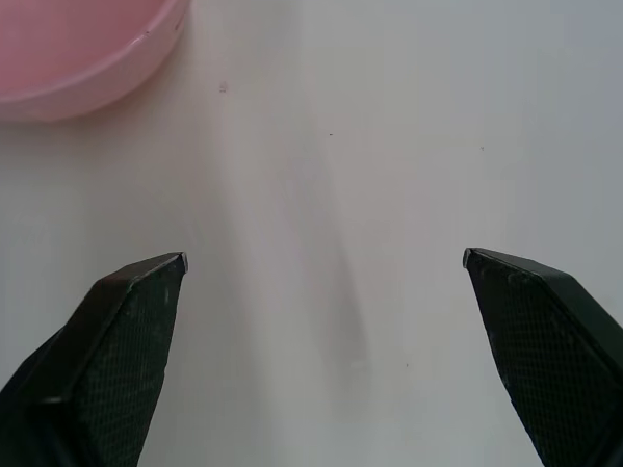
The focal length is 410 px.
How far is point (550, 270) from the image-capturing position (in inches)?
2.95

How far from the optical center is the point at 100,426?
0.198 ft

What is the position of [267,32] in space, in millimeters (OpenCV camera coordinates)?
(-21, -99, 200)

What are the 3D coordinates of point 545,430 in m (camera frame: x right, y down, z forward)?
(0.041, 0.034, 0.071)

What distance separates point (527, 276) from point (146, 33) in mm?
137

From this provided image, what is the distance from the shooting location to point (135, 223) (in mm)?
175

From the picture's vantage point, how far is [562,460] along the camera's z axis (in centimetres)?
6.7

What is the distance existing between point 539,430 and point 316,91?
6.69 inches

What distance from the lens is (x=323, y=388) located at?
17.2 centimetres

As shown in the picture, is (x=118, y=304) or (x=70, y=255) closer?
(x=118, y=304)

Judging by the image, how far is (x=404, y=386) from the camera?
17.6 centimetres

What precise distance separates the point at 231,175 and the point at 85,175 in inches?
2.42

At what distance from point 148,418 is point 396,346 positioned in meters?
0.124

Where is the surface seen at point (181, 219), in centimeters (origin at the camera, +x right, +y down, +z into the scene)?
(-5.6, -0.6, 17.8)

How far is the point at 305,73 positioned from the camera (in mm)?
200

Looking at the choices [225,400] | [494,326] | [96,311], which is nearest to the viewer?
[96,311]

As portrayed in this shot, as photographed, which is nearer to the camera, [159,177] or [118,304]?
[118,304]

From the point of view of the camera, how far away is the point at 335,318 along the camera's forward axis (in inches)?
7.05

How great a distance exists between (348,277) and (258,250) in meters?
0.042

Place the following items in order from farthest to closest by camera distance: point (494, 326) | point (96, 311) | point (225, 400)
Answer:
point (225, 400) → point (494, 326) → point (96, 311)

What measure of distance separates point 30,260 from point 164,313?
0.115 meters

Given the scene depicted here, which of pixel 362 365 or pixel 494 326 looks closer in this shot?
pixel 494 326

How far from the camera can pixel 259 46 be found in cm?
19.7
